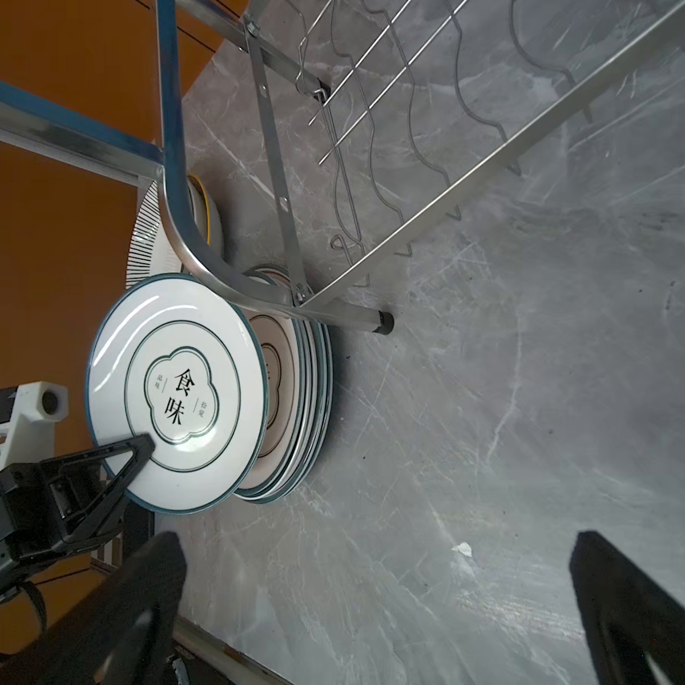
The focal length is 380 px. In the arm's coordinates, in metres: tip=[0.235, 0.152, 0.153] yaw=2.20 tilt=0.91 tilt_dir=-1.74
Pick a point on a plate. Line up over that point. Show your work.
Plate: at (176, 374)
Where the gripper would land: (568, 470)
Error right in the image ≈ -0.288 m
Error up in the image ≈ 0.049 m
Image right, in the arm's axes = (cos(yaw), sin(yaw)) = (cos(2.20), sin(2.20)) = (-0.589, 0.808)
Image up, in the arm's axes = (-sin(yaw), cos(yaw)) = (-0.808, -0.589)
Move = error right · image right + error up · image up = -0.288 · (-0.589, 0.808) + 0.049 · (-0.808, -0.589) = (0.130, -0.262) m
Target = tip + move = (0.235, 0.152) + (0.130, -0.262) = (0.365, -0.110) m
Distance to move = √(0.130² + (-0.262)²) = 0.292 m
Lined up already (within 0.02 m)? 0.292 ≥ 0.02, so no
